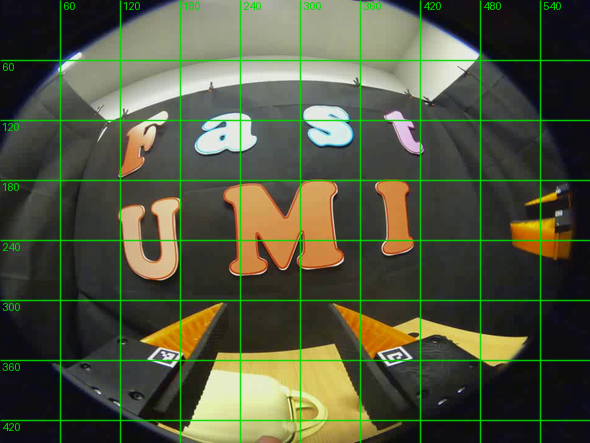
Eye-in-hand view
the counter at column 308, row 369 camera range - 21.2 inches
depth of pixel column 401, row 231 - 29.1 inches
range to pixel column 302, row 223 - 26.2 inches
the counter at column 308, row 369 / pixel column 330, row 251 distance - 20.8 inches
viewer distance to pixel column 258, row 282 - 25.1 inches
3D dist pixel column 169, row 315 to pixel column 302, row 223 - 25.9 inches
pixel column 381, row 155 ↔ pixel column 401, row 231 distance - 14.7 inches
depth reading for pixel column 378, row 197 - 28.7 inches
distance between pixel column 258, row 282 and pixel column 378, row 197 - 22.8 inches
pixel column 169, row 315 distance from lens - 22.4 inches
